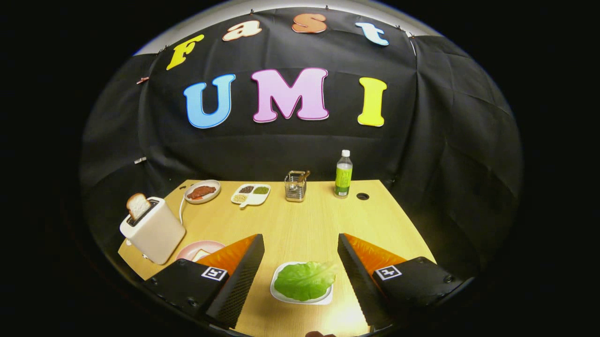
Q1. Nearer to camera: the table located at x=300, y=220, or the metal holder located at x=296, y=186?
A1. Closer: the table

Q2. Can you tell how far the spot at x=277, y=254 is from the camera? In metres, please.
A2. Roughly 0.363 m from the viewpoint.

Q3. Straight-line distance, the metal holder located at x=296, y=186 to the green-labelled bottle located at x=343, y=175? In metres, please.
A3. ~0.187 m

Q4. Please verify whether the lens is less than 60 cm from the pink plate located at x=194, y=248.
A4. Yes

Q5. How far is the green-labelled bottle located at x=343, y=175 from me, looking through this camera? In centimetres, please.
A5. Estimated at 56.0 cm.

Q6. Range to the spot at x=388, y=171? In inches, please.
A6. Depth: 34.9 in.

